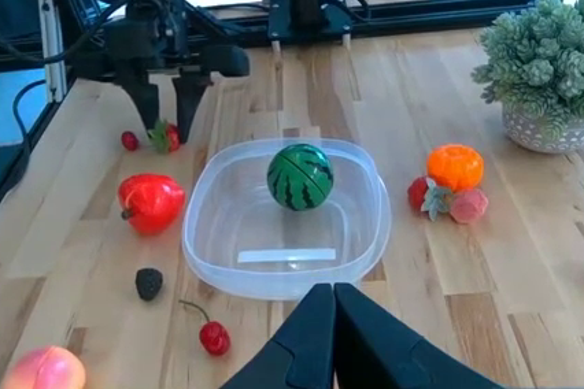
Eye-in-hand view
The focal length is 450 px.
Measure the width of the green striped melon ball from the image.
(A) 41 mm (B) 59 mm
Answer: (B) 59 mm
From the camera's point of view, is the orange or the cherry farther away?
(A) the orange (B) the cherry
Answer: (A) the orange
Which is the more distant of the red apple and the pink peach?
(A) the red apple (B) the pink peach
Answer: (A) the red apple
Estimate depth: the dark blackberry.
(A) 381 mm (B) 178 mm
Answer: (A) 381 mm
